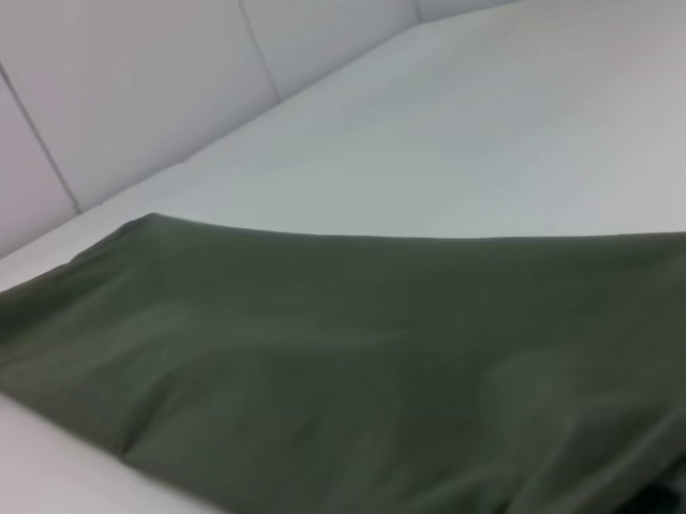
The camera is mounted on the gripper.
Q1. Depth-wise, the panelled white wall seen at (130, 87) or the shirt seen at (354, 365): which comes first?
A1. shirt

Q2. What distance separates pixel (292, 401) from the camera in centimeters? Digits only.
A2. 32.6

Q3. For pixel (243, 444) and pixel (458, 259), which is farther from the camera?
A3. pixel (458, 259)

